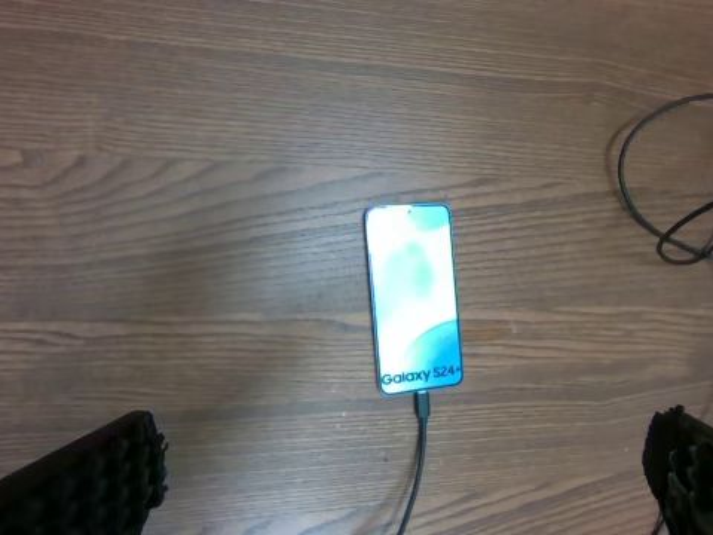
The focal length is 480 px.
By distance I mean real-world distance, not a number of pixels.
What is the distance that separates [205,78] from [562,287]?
360 mm

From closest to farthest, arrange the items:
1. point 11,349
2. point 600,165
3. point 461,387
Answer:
point 11,349 → point 461,387 → point 600,165

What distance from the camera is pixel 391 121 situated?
41.6 cm

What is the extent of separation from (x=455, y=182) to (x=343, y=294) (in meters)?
0.14

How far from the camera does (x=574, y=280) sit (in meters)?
0.45

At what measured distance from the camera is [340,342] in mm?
403

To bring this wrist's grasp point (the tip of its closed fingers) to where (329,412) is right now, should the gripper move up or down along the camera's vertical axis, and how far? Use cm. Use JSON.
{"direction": "down", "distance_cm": 8.5}

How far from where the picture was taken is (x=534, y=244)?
1.445 ft

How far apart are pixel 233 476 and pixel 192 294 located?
5.73 inches

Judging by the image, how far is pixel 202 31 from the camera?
1.276 feet

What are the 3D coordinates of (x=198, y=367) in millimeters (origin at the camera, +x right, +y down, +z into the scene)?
(-121, 77, 382)

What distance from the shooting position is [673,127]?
0.47 m

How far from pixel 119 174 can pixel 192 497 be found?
251 mm

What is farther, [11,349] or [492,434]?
[492,434]

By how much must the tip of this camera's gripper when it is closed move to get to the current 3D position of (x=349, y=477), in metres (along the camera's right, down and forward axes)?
(-0.011, 0.141, 0.308)

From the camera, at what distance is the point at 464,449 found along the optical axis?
1.386ft

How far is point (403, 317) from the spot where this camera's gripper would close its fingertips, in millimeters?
313

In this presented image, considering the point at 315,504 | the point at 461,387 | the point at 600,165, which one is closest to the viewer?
the point at 315,504

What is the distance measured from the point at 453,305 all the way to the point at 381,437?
0.13 metres

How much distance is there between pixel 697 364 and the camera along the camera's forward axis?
474 millimetres

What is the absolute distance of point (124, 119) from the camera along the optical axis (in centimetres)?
37.6

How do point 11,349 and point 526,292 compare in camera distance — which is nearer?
point 11,349

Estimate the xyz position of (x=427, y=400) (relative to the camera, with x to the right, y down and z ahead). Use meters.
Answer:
(0.061, 0.114, 0.410)

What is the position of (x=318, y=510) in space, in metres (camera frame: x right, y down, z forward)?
(-0.030, 0.199, 0.397)

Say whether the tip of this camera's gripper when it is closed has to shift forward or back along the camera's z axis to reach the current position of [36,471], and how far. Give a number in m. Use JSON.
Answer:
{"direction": "back", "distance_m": 0.022}

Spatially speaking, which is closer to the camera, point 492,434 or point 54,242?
point 54,242

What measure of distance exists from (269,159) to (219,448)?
0.23 meters
